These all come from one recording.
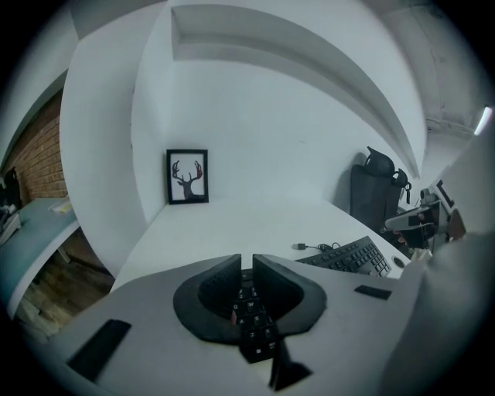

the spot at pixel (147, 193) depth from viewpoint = 281 mm
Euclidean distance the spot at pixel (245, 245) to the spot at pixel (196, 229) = 136 mm
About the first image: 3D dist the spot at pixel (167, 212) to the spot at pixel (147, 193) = 89 mm
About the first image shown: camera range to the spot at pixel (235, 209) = 418 mm
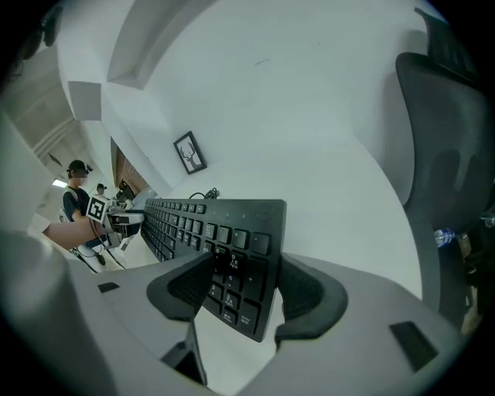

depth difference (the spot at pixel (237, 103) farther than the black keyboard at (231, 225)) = 240 mm
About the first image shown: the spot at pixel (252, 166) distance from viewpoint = 474 mm
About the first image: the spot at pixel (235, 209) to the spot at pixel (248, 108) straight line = 385 mm
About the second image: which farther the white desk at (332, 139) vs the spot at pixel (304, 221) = the white desk at (332, 139)
